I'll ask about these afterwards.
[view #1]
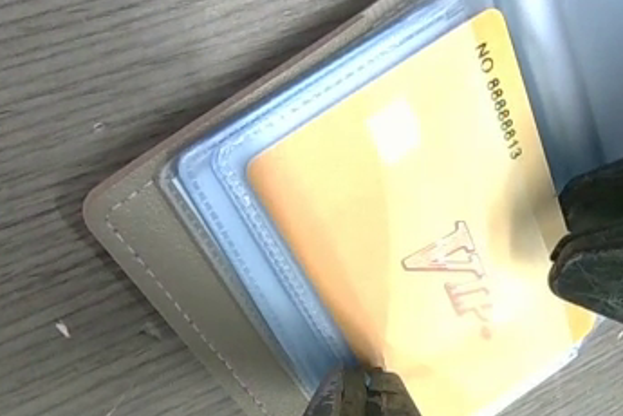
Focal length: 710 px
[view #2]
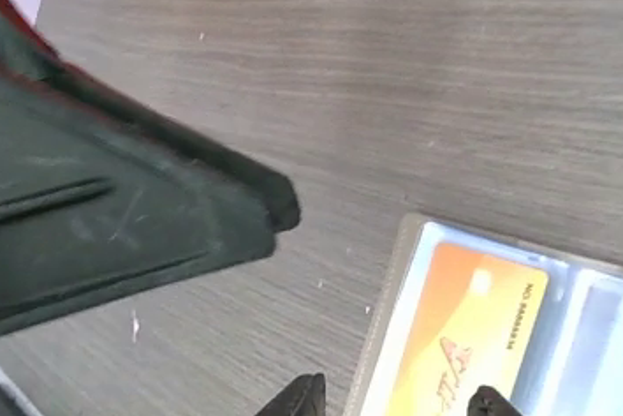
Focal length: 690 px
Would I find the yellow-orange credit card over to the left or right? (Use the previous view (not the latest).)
Right.
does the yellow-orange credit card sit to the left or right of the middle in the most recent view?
Right.
